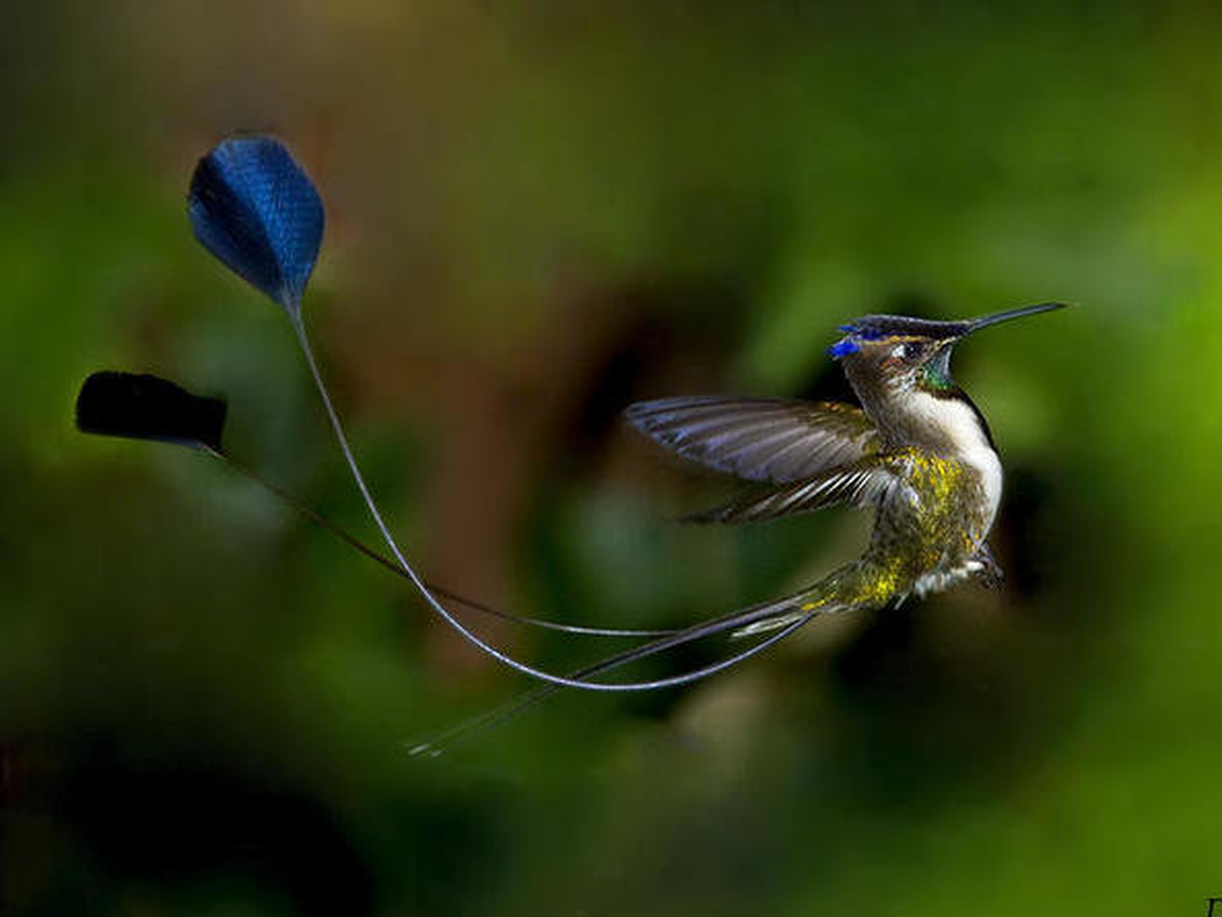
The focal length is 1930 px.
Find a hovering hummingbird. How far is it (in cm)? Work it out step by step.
Position in the image: (722, 433)
Opposite edges: (95, 376), (994, 516)
Span in pixels = √((994 - 95)² + (516 - 376)²) = 910 px
Actual span ≈ 12.5 cm
Depth = focal length × actual span / span in pixels = 1930 × 12.5 / 910 = 26.5 cm
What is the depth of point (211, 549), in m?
0.315
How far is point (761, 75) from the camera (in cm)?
30.3
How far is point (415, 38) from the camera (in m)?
0.304
